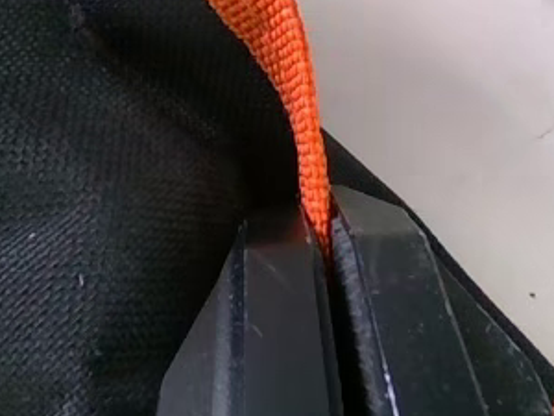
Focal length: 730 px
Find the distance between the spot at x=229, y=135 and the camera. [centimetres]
About 9.7 centimetres
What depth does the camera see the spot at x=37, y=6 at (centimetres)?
About 10.0 centimetres
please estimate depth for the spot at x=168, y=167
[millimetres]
About 92 millimetres
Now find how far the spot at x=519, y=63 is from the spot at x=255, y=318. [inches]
About 4.2 inches
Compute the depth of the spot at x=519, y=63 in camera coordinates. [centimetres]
About 15.0 centimetres
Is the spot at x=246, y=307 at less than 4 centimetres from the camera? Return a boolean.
False
